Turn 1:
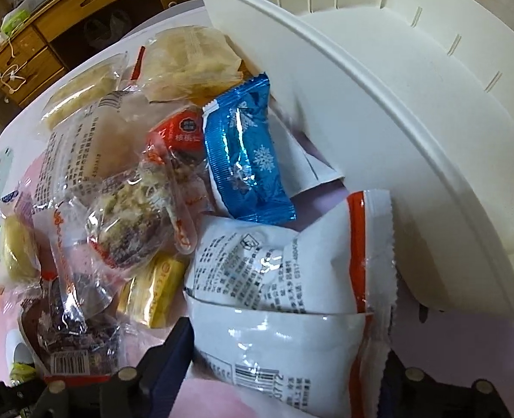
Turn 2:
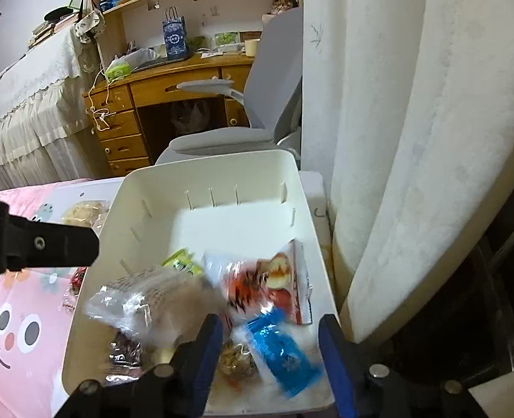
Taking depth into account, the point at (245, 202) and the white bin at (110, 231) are twenty-one centimetres apart.
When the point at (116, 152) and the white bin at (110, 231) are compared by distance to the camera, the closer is the white bin at (110, 231).
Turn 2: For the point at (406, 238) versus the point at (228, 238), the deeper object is the point at (228, 238).
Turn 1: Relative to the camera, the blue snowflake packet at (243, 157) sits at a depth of twelve centimetres.
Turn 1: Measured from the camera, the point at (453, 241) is six centimetres away.
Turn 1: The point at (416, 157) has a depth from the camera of seven centimetres.
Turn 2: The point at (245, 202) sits forty-one centimetres from the camera.
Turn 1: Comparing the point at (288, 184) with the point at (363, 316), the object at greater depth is the point at (288, 184).
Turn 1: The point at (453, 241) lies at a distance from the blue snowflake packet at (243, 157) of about nine centimetres.
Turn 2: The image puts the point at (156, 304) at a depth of twenty-one centimetres.
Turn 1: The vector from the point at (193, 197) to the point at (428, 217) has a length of eleven centimetres.
